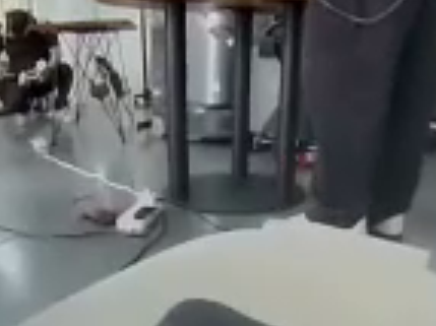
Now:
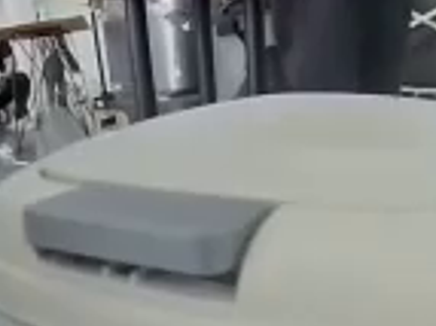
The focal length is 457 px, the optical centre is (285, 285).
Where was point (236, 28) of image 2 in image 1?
[276, 51]
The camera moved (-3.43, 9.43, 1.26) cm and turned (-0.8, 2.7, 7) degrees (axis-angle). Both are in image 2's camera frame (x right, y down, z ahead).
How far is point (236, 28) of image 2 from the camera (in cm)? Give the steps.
Same point in image 1: (276, 51)
Lens distortion: too large to triangulate
Depth by eye ≈ 206.2 cm
